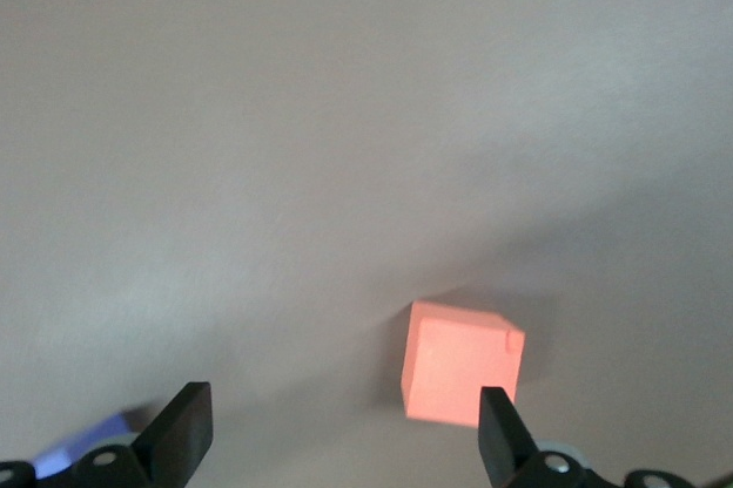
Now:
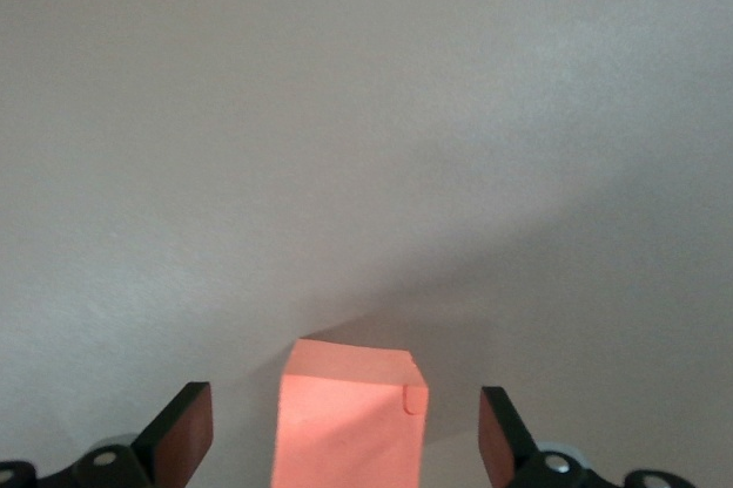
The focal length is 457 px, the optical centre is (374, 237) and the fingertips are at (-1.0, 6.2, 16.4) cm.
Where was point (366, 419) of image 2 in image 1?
[478, 354]
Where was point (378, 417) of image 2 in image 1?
[487, 353]
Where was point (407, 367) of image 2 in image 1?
[502, 322]
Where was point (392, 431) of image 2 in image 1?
[497, 364]
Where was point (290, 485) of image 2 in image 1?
[421, 396]
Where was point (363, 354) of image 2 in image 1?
[467, 313]
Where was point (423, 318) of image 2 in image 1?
[509, 288]
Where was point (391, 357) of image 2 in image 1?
[488, 316]
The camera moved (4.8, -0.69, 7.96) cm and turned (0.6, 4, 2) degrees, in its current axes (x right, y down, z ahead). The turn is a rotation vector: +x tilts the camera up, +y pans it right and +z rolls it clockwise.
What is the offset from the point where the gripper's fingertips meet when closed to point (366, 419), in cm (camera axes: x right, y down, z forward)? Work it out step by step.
In image 1: (478, 354)
Lens distortion: small
Without the rotation = (478, 354) rotated by (-0.6, -4, -2) degrees = (449, 354)
Disparity in x = 449 − 366 = 83 px
Pixels from centre = 449 − 374 = 75 px
Depth = (focal length × move right − pixels from centre × move ahead) / disparity = (457 × 4.8 − 75 × 7.96) / 83 = (2193.6 − 597) / 83 = 1596.6 / 83 = 19.2 cm
Right of the camera = (x − centre x) × depth / focal length = (366 − 374) × 19.2 / 457 = -0.3 cm
Down from the camera = (y − centre y) × depth / focal length = (419 − 237) × 19.2 / 457 = 7.6 cm
Offset = (right, down, depth) − fingertips = (-0.3, 7.6, 19.2) − (-1.0, 6.2, 16.4) = (0.7, 1.4, 2.8) cm
Between the fingers? no
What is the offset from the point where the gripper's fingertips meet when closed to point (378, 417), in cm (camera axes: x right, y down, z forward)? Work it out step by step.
In image 1: (487, 353)
Lens distortion: small
Without the rotation = (487, 353) rotated by (-0.6, -4, -2) degrees = (458, 353)
Disparity in x = 458 − 378 = 80 px
Pixels from centre = 458 − 374 = 84 px
Depth = (focal length × move right − pixels from centre × move ahead) / disparity = (457 × 4.8 − 84 × 7.96) / 80 = (2193.6 − 668.64) / 80 = 1524.96 / 80 = 19.1 cm
Right of the camera = (x − centre x) × depth / focal length = (378 − 374) × 19.1 / 457 = 0.2 cm
Down from the camera = (y − centre y) × depth / focal length = (417 − 237) × 19.1 / 457 = 7.5 cm
Offset = (right, down, depth) − fingertips = (0.2, 7.5, 19.1) − (-1.0, 6.2, 16.4) = (1.2, 1.3, 2.7) cm
Between the fingers? no
